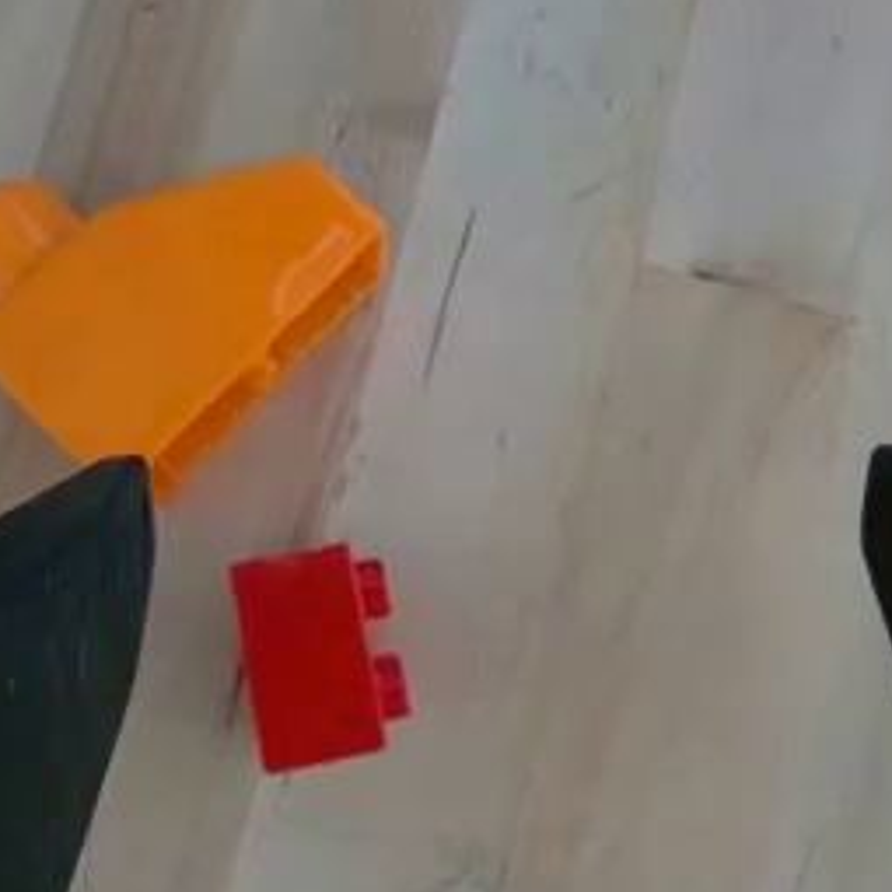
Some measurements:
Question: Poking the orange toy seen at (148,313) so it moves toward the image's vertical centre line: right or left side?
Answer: left

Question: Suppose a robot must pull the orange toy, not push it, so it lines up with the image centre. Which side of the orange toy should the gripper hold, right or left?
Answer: right

